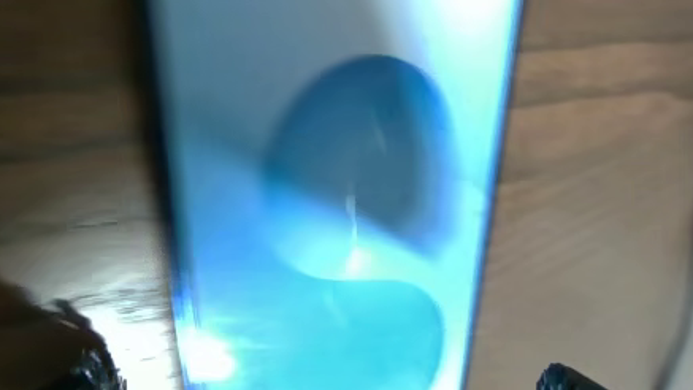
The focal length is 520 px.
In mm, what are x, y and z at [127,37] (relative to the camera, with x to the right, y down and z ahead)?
(-33, -24, 76)

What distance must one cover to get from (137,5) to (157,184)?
0.028 m

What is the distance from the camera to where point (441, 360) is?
0.137 meters

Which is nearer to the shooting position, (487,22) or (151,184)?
(151,184)

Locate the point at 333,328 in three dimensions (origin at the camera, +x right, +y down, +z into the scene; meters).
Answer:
(-0.003, 0.029, 0.112)

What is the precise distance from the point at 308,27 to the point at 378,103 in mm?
20

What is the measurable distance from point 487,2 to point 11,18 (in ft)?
0.271

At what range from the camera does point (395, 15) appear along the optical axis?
3.67 inches

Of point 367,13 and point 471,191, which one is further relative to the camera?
point 471,191

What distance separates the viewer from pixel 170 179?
8.4 cm

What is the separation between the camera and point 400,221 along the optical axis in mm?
111

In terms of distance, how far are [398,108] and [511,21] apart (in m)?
0.033

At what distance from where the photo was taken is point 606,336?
21.1cm

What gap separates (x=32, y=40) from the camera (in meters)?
0.070

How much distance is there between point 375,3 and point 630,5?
0.304ft

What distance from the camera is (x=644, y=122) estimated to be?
170 millimetres

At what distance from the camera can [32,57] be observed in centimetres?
7.0

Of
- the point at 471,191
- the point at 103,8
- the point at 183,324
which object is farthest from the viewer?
the point at 471,191

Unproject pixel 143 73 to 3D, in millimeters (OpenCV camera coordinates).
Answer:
(-32, -19, 79)

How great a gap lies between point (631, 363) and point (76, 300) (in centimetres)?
24.1

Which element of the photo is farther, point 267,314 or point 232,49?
point 267,314

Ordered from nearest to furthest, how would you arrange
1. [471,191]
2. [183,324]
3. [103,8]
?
[103,8] → [183,324] → [471,191]

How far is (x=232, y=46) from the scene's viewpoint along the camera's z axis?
0.080m
